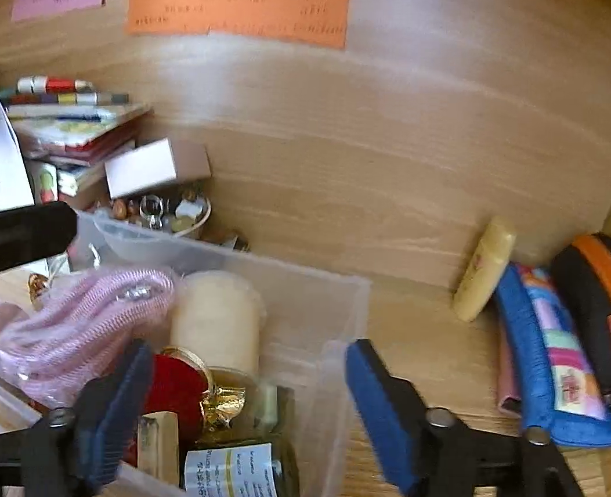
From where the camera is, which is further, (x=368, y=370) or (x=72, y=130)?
(x=72, y=130)

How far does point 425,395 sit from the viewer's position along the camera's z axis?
251mm

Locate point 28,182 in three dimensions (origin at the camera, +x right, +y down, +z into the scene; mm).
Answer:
(-224, -57, 227)

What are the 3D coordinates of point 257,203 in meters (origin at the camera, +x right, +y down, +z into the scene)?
(-0.047, -0.045, 0.353)

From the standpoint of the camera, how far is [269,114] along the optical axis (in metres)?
0.307

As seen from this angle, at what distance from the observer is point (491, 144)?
28.8 cm

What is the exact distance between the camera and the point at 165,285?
0.204m

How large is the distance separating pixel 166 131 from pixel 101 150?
7.9 centimetres

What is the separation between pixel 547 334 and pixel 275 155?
284mm

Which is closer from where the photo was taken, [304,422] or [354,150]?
[304,422]

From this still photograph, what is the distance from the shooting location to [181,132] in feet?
1.067

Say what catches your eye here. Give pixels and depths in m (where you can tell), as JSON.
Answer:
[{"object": "plastic bag", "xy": [79, 330], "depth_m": 0.154}, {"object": "clear plastic bin", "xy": [340, 394]}, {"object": "cream roll", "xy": [219, 319], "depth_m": 0.198}, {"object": "small box", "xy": [161, 443], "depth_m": 0.137}, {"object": "labelled dark bottle", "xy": [242, 475], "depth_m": 0.132}]

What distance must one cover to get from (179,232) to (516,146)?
0.314 metres

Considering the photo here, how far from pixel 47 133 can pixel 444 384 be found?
38.1 centimetres

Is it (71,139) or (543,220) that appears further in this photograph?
(543,220)

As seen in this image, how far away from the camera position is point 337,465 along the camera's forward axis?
4.86 inches

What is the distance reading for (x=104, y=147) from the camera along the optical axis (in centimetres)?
26.6

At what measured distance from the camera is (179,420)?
0.499 feet
